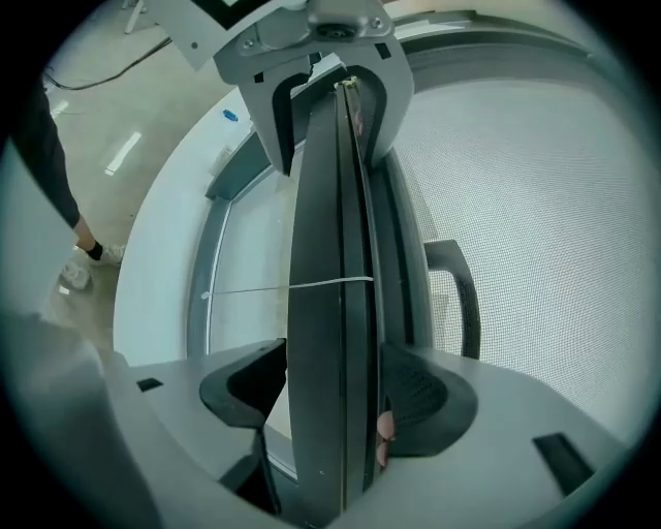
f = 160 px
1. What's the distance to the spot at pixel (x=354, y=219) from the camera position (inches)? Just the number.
4.5
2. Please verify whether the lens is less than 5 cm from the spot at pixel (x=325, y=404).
no
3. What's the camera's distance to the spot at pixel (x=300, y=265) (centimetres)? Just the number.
13.7
